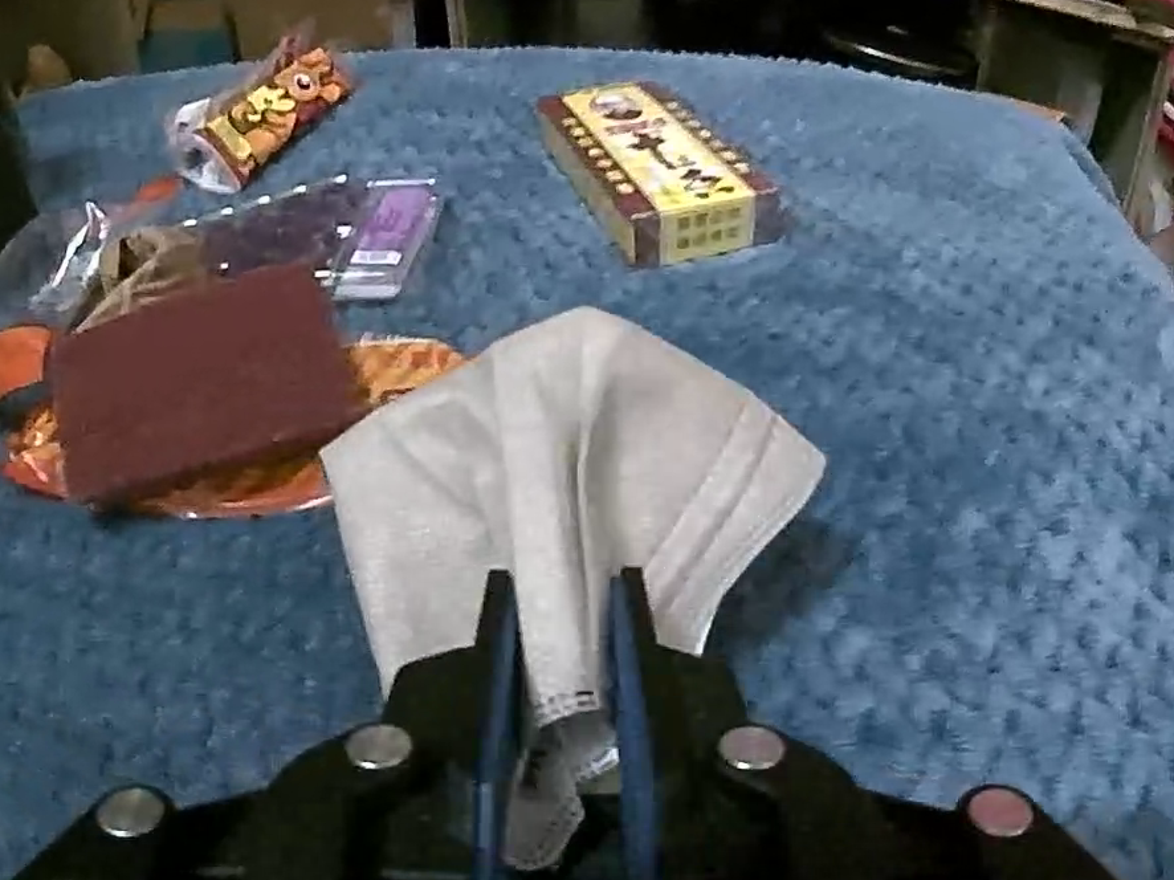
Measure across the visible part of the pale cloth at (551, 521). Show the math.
Real span ~ 8.3 cm
Endpoints: (369, 648), (744, 387)
Apparent span = sqrt((744 - 369)**2 + (648 - 387)**2) = 457 px
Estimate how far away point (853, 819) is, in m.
0.064
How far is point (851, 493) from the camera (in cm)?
19.3
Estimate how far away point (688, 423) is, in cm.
14.6
